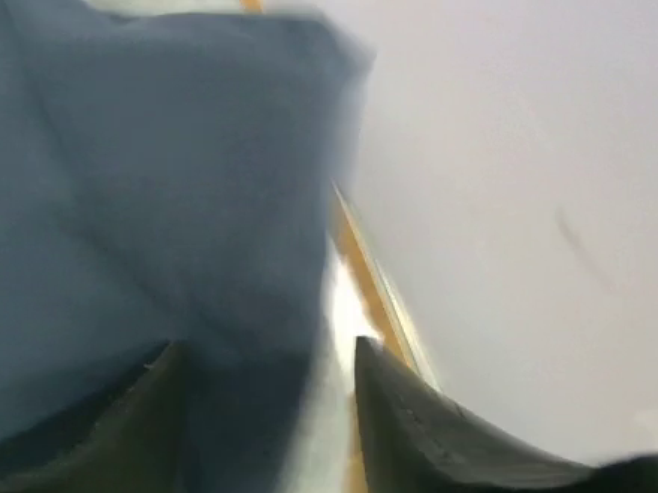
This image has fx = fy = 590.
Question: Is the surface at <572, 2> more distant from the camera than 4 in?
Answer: yes

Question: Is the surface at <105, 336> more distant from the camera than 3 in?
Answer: yes

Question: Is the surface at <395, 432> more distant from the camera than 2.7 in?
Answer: yes

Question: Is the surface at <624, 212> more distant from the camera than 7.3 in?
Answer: yes

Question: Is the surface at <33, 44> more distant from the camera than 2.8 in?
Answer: yes

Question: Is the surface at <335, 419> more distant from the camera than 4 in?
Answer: yes

